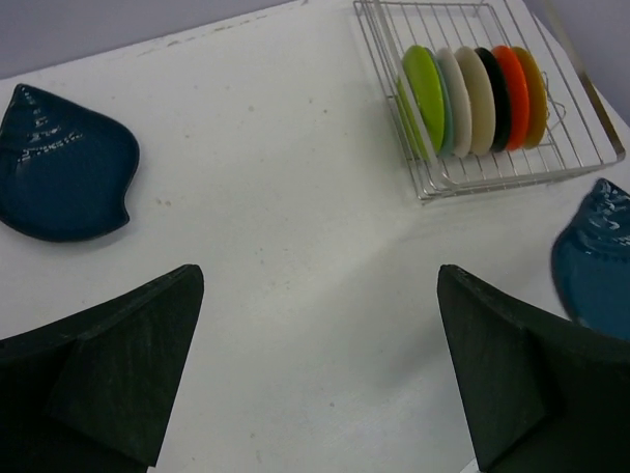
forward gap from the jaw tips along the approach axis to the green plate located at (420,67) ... 38.7 cm.
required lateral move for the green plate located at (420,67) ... Right.
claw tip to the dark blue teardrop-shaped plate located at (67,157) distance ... 43.7 cm.
